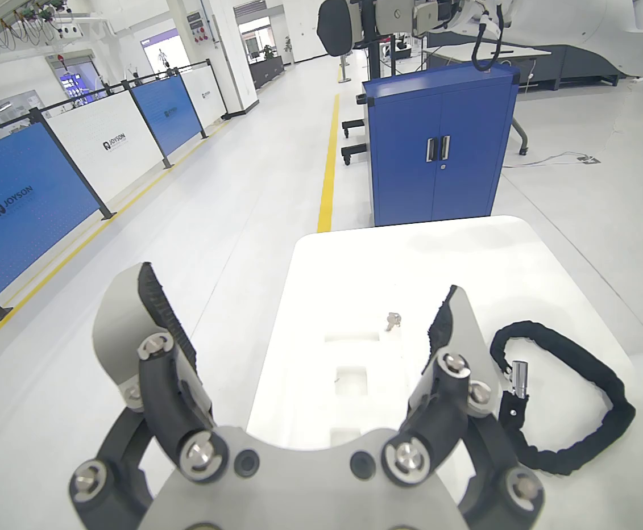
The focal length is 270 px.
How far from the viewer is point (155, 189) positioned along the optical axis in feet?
10.753

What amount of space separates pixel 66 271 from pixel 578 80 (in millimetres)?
5952

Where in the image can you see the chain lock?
[585,359]

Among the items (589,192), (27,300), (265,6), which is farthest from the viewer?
(265,6)

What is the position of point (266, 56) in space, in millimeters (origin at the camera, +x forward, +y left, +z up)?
(6463, 1310, 5042)

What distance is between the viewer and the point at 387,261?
0.676m

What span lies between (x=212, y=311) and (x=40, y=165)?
7.938ft

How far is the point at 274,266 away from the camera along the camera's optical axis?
1.663 meters

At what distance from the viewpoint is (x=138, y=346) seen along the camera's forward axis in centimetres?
7.5

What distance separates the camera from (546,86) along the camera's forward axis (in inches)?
130.26

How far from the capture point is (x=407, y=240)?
72.4cm

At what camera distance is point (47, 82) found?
4.279m

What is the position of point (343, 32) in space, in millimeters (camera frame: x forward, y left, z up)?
(321, -26, 277)

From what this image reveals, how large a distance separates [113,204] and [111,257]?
1.273 meters

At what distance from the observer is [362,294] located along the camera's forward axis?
60.4cm

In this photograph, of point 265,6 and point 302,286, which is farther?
point 265,6

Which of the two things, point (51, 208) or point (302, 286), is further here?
point (51, 208)

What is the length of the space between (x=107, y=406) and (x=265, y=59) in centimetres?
773.2
